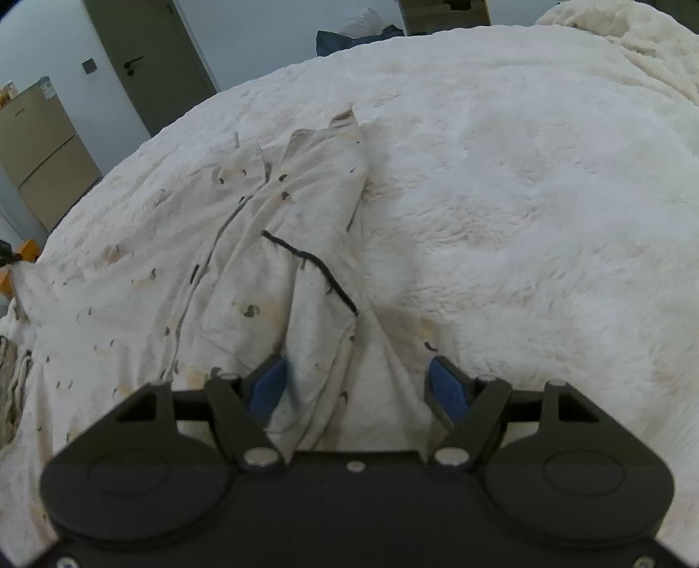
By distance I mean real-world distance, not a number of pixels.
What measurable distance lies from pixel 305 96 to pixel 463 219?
1.585 ft

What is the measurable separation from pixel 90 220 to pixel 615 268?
0.831 metres

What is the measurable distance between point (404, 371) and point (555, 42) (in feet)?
2.447

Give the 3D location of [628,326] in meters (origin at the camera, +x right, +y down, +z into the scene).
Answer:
(0.136, 0.019, 0.122)

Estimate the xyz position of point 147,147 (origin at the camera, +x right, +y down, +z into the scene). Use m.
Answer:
(-0.663, -0.443, 0.791)

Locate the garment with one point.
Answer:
(280,280)

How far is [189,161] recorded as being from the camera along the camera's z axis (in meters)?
0.482

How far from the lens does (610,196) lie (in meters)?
0.172

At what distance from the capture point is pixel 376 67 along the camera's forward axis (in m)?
0.549

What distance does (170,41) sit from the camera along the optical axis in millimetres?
1579

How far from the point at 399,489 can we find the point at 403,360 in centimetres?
10.7

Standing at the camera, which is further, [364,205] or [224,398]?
[364,205]

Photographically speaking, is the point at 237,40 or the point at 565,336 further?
the point at 237,40

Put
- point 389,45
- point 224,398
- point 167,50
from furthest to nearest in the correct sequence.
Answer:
point 167,50 → point 389,45 → point 224,398

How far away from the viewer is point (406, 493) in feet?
0.158

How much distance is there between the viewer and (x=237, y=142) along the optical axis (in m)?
0.450

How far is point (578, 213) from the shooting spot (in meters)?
0.175

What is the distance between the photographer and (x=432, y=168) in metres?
0.253
